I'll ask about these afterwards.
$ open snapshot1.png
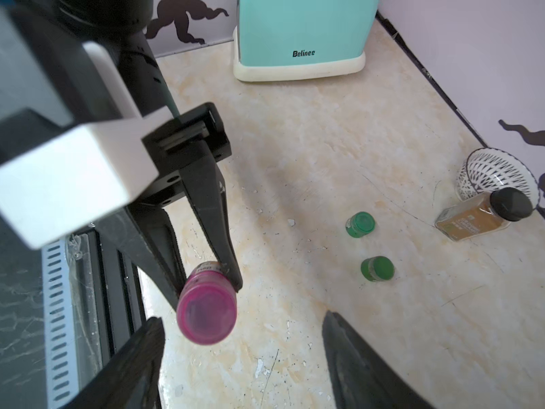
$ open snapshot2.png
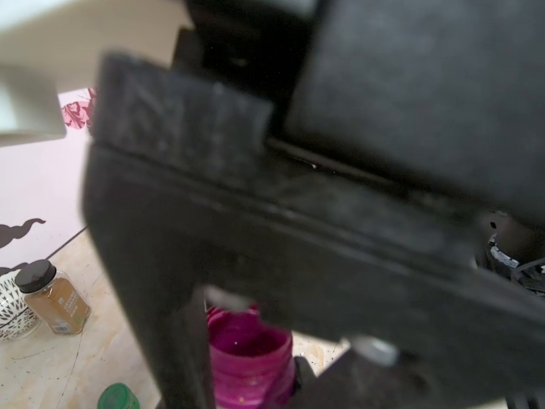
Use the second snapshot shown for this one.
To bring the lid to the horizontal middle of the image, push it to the right.
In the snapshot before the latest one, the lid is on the right.
